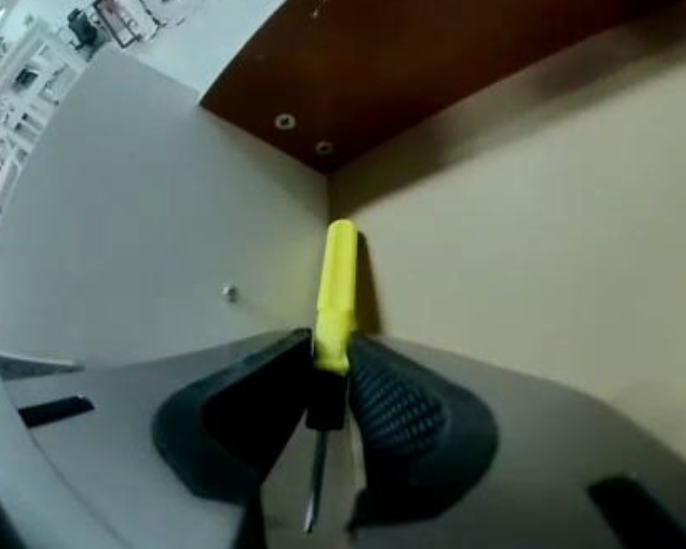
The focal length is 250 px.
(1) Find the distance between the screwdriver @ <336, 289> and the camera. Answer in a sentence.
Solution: It's 12.1 centimeters away.
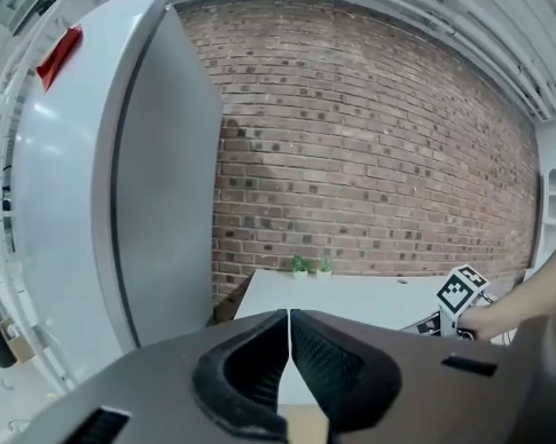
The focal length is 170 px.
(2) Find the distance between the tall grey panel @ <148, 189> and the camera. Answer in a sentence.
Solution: It's 31.0 centimeters away.
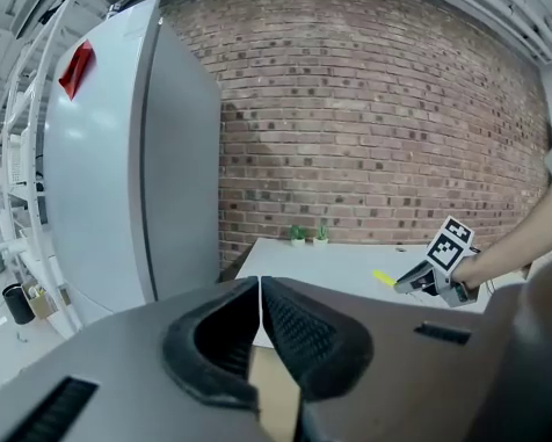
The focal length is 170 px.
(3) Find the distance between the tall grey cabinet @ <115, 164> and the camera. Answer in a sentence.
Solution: It's 25.3 centimeters away.
